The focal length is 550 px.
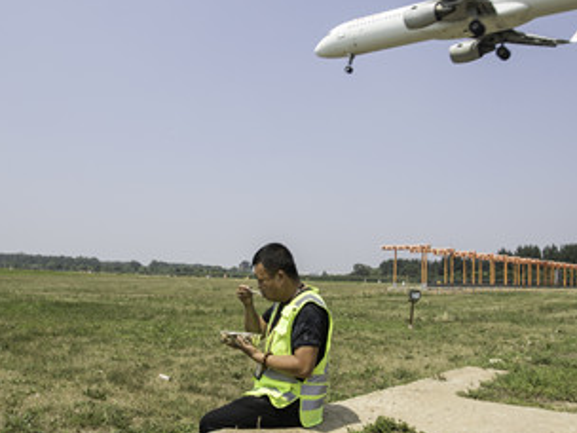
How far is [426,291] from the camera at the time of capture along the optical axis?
4245cm

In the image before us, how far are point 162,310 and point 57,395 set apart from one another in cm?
1216

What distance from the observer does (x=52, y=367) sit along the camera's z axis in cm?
844

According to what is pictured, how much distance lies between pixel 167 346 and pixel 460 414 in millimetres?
6575

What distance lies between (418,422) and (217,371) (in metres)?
4.10

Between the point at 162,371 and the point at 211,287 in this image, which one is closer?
the point at 162,371

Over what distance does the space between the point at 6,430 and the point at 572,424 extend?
569cm

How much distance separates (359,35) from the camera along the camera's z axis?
76.7 ft

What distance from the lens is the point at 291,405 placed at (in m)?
4.73

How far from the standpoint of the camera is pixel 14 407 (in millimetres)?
6181

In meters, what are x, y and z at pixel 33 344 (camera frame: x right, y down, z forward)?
(-4.83, 2.43, 10.44)

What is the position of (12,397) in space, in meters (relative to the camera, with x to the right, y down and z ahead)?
(-3.28, 2.16, 6.55)

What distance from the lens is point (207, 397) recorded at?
7181 mm

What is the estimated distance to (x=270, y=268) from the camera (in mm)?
4518

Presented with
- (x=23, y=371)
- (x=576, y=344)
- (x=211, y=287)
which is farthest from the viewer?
(x=211, y=287)

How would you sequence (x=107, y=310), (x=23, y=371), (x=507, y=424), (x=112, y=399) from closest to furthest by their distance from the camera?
1. (x=507, y=424)
2. (x=112, y=399)
3. (x=23, y=371)
4. (x=107, y=310)

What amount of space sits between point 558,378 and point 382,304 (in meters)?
16.9

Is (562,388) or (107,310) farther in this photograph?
(107,310)

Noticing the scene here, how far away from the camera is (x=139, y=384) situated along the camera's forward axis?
299 inches

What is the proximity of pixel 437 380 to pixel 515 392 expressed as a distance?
3.35 feet

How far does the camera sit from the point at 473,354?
11.2m

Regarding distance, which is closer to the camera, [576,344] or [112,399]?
[112,399]

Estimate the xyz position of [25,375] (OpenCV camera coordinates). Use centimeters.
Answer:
(-374, 226, 785)
